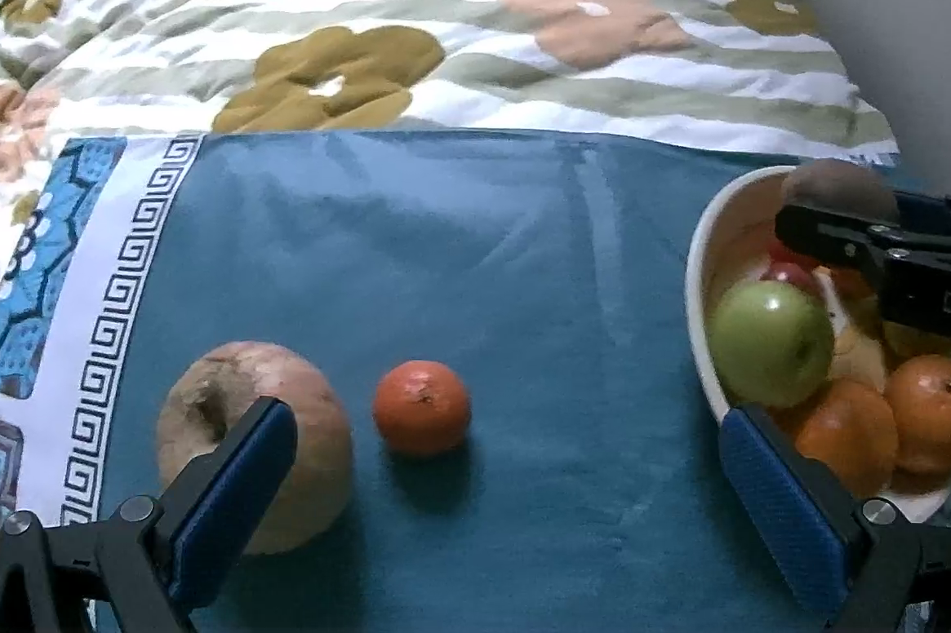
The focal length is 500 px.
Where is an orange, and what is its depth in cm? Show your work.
Position in the image: (420, 402)
Opposite edges: (372, 409), (470, 409)
Size in pixels = 470 - 372 = 98 px
True size: about 3.6 cm
Distance from the camera = focal length * true size / size in pixels = 500 * 3.6 / 98 = 18.4 cm
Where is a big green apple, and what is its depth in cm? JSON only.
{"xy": [769, 332], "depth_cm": 16.8}
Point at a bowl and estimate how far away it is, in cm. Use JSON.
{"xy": [733, 233], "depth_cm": 24.1}
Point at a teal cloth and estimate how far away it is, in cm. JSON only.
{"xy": [556, 619], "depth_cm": 15.5}
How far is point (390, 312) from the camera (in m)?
0.217
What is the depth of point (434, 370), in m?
0.179
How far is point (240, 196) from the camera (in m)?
0.243
